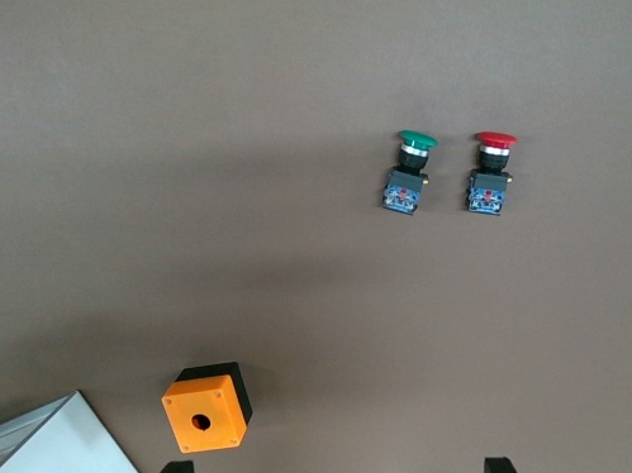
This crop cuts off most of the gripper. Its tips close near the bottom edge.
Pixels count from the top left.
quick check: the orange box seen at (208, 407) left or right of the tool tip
left
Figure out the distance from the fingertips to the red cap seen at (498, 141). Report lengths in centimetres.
39.3
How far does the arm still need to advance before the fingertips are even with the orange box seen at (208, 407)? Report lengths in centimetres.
37.6
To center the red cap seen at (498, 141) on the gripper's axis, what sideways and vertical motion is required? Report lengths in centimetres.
right 13.6, then up 16.6
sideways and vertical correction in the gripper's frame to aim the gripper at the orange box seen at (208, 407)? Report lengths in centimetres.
left 17.0, then down 11.8
